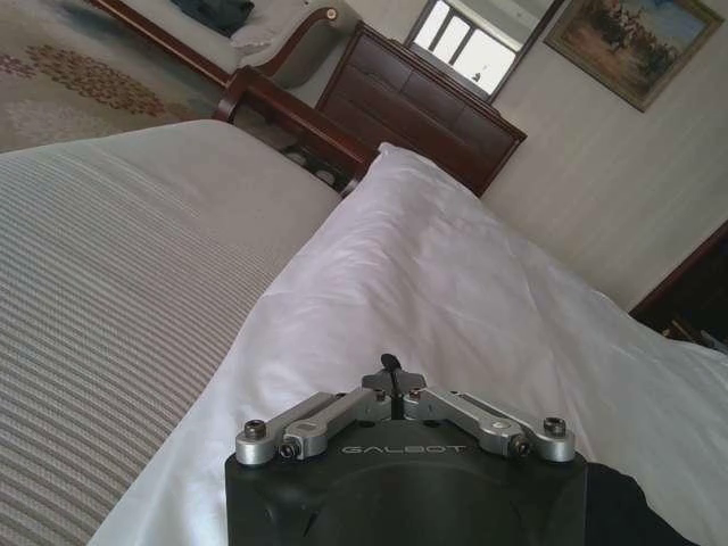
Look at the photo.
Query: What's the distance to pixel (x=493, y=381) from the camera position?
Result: 0.49 m
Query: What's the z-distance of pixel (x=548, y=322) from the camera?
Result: 0.74 m
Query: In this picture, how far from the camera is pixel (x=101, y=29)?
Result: 2.74 m
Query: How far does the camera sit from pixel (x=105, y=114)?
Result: 1.89 m
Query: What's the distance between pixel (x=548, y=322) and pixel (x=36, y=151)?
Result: 0.85 m
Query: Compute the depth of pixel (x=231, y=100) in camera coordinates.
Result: 1.27 m
